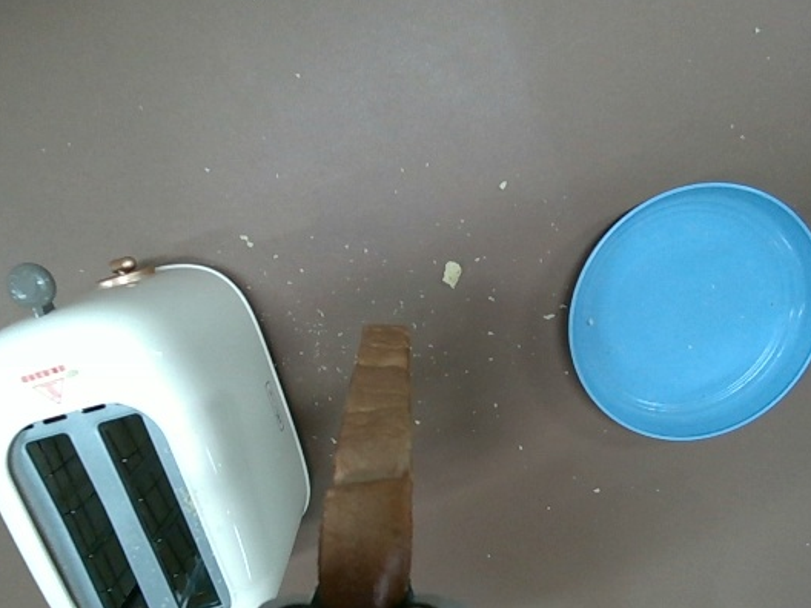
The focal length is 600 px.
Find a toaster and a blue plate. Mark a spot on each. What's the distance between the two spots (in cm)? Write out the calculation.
Toaster: at (65, 404), depth ≈ 30.7 cm
Blue plate: at (699, 301), depth ≈ 46.2 cm
Offset in the image plane ≈ 41.2 cm
Depth offset = 46.2 - 30.7 = 15.5 cm
Total distance = √(offset in the image plane² + depth offset²) = √(41.2² + 15.5²) = 44.0 cm
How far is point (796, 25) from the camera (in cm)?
41.7
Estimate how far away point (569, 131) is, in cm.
43.2
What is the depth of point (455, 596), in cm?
53.3
